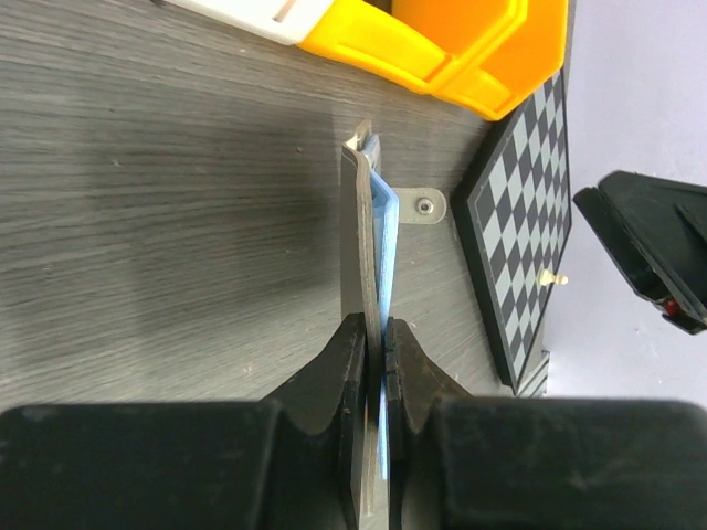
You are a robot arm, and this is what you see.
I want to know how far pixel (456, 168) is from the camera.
0.404 metres.
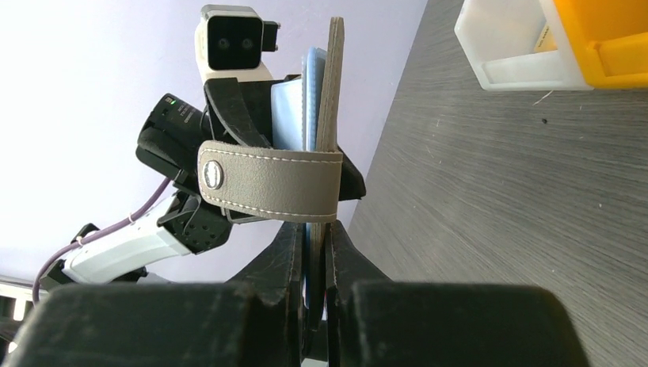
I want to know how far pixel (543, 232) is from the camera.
0.251 metres.
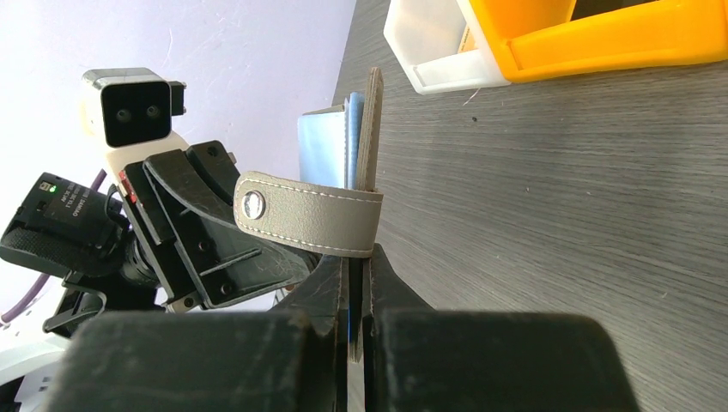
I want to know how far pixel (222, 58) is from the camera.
0.682 metres.
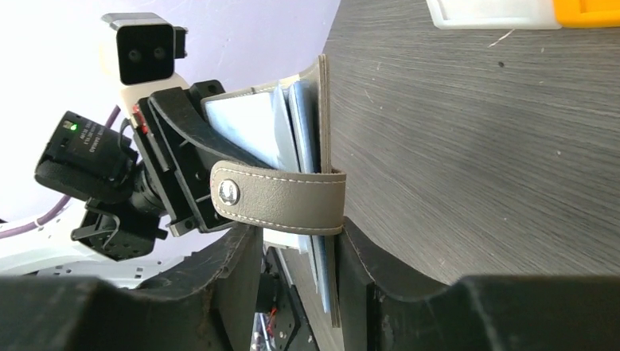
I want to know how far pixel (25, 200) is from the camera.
0.683 metres.
